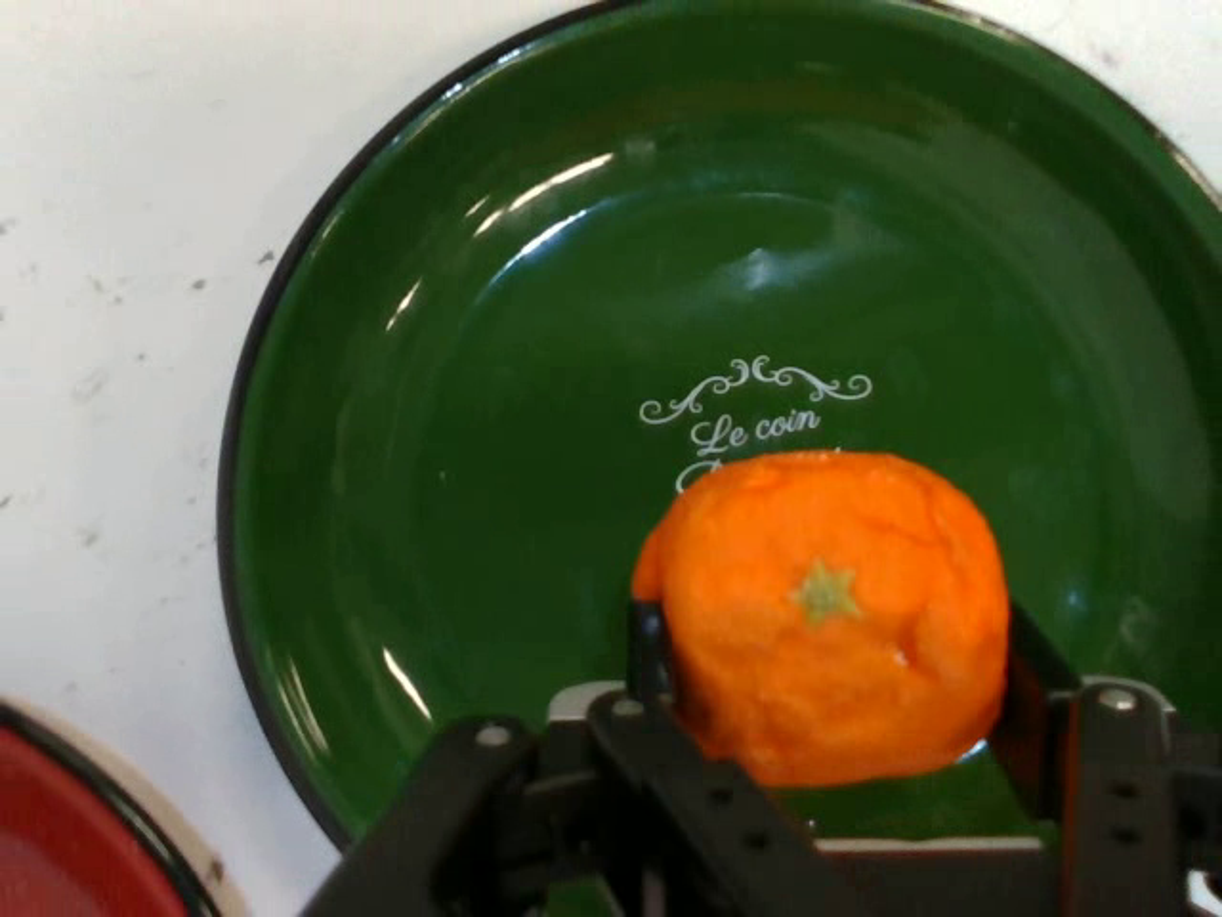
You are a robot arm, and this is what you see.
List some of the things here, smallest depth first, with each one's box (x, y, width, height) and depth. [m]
red plate: [0, 703, 216, 214]; 0.234 m
green plate: [220, 0, 1002, 842]; 0.276 m

